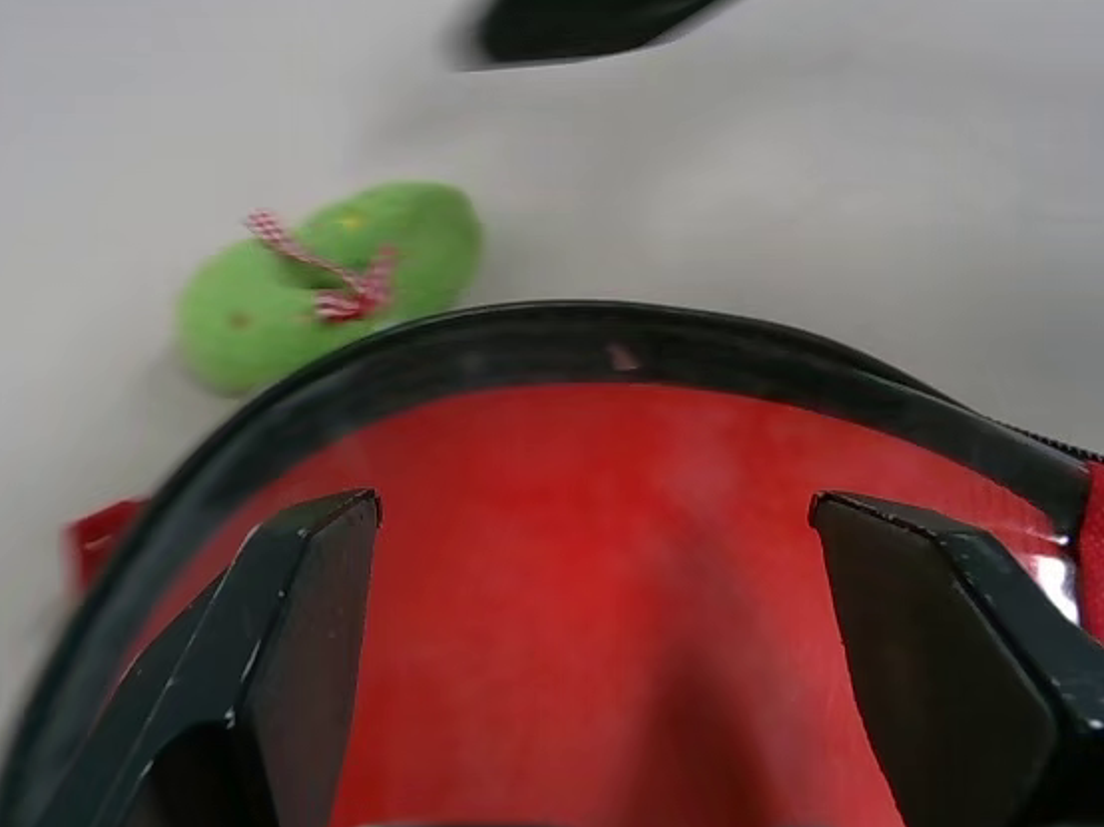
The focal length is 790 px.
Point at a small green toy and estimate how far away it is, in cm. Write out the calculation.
Position in the image: (266, 307)
Endpoints: (177, 334), (473, 209)
Span in the image = √((473 − 177)² + (334 − 209)²) = 321 px
Physical span ≈ 8.3 cm
Distance = focal length × physical span / span in the image = 790 × 8.3 / 321 = 20.4 cm
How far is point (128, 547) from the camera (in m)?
0.136
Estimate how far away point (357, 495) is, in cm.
9.9
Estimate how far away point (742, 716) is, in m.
0.112
